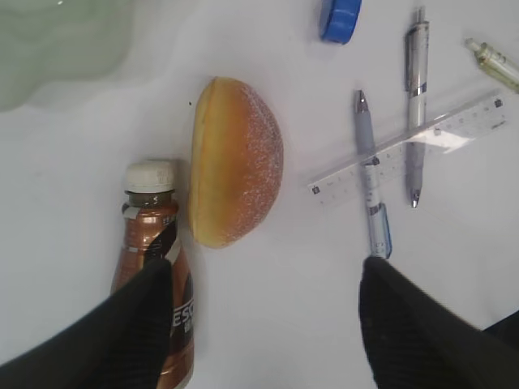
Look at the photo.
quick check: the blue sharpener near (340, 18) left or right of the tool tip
The blue sharpener near (340, 18)? right.
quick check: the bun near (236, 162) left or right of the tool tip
The bun near (236, 162)? left.
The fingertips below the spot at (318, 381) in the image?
No.
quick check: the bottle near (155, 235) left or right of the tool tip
The bottle near (155, 235)? left.
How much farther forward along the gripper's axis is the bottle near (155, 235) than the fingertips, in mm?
Still 132 millimeters.
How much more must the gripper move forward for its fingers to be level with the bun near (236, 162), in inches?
Around 5.1 inches to go.
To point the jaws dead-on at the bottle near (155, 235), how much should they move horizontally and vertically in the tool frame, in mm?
Shift 73 millimeters left and 55 millimeters down.
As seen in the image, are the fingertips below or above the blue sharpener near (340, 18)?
In the image, the fingertips are below the blue sharpener near (340, 18).
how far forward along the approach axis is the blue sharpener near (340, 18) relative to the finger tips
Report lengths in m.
Estimated 0.181 meters.
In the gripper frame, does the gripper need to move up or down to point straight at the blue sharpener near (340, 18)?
Move up.
